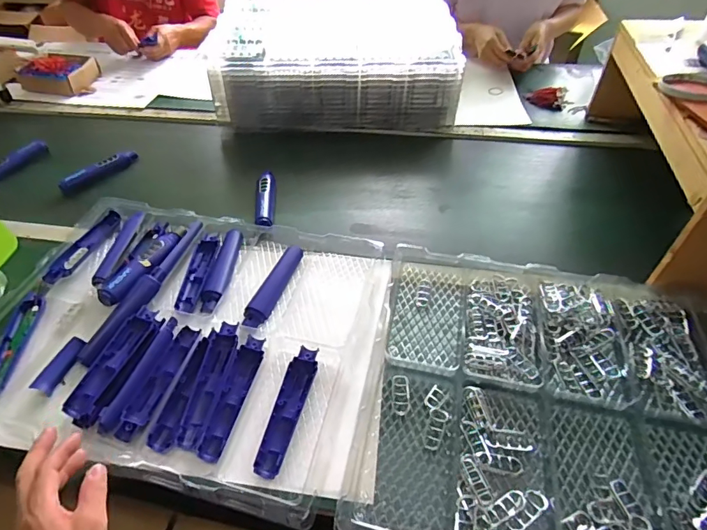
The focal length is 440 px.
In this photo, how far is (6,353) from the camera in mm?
602

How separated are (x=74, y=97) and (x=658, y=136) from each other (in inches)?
53.46

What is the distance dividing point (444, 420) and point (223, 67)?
85.3 centimetres

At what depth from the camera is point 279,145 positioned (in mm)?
1063

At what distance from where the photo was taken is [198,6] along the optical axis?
1492mm

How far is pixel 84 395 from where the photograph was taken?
0.542m

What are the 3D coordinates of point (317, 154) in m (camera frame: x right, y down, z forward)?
(-0.088, -0.267, 1.042)

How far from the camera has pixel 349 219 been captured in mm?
831

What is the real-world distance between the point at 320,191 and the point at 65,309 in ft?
1.681

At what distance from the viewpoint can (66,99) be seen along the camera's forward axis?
1155 millimetres

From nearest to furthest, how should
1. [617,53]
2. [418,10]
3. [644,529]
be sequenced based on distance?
[644,529], [617,53], [418,10]

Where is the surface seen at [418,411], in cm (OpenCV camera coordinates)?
(8.0, 18.4, 56.3)

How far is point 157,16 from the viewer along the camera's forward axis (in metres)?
1.466

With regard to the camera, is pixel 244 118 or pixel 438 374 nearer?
pixel 438 374

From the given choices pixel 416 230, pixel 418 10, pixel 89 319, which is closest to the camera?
pixel 89 319

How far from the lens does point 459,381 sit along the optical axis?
58.0cm

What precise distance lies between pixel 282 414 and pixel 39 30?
2286 millimetres

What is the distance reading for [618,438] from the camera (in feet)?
1.775

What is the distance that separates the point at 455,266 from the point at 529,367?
0.195 meters

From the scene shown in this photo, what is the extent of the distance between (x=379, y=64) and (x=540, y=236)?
1.660 ft

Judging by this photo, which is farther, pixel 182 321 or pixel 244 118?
pixel 244 118

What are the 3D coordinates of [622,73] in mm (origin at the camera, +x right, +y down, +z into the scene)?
(541, -388, 907)

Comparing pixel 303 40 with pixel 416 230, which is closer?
pixel 416 230
